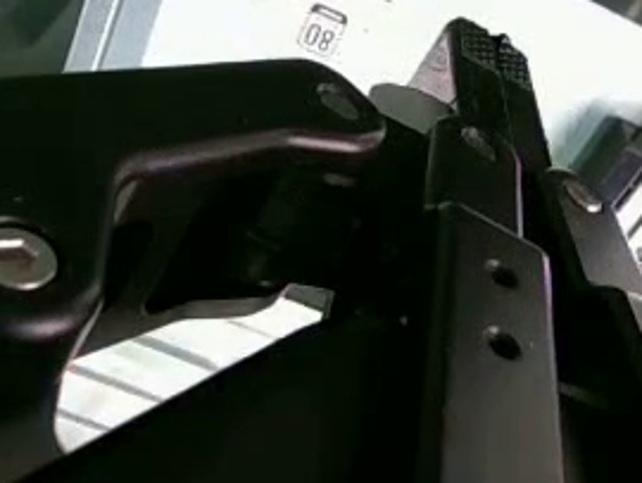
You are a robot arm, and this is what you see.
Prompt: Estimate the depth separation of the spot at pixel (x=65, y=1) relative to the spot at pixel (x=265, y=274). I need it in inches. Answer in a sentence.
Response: Depth difference is 7.2 in.

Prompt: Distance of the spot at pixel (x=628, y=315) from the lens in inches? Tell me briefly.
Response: 3.8 in.

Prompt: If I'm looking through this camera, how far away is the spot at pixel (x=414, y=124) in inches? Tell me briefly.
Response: 5.1 in.

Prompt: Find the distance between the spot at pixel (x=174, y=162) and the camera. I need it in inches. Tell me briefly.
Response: Depth: 3.7 in.

